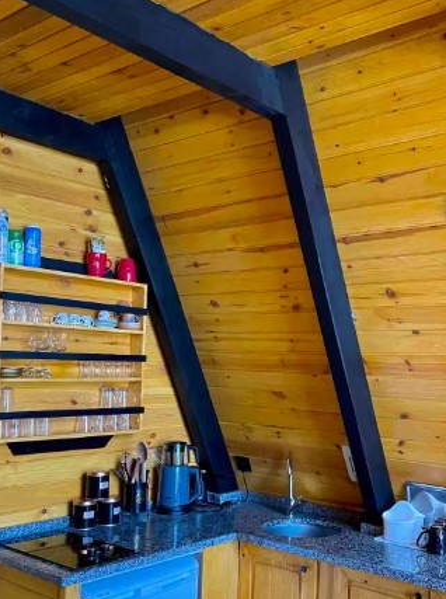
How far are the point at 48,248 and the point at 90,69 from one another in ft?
2.62

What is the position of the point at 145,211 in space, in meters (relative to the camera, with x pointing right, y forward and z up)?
(-0.34, 3.04, 0.39)

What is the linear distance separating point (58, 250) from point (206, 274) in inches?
25.4

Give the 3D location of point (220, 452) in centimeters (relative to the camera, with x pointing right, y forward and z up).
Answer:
(-1, 343, -79)

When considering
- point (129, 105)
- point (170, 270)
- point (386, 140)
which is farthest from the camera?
point (170, 270)

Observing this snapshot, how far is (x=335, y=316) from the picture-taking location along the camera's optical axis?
2459 millimetres

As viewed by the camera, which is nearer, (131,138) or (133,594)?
(133,594)

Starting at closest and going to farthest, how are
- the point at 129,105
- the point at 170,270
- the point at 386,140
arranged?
the point at 386,140 < the point at 129,105 < the point at 170,270

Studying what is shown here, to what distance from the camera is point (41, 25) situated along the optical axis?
209 cm

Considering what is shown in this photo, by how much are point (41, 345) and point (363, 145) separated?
4.91ft

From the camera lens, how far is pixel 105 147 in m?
2.96

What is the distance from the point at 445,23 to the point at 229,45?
2.12 feet

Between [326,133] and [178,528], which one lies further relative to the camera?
[178,528]

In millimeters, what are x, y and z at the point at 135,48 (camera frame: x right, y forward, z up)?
(-237, 1905, 681)

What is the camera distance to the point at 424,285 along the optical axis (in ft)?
7.76

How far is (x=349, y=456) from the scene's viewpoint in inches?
112

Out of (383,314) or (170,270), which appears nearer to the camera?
(383,314)

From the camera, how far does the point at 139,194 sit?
3.02 m

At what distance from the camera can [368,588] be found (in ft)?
7.68

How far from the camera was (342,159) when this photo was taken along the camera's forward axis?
2.35 m

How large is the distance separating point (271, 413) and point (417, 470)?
75 cm

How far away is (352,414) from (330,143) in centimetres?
101

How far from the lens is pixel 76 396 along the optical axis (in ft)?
9.65
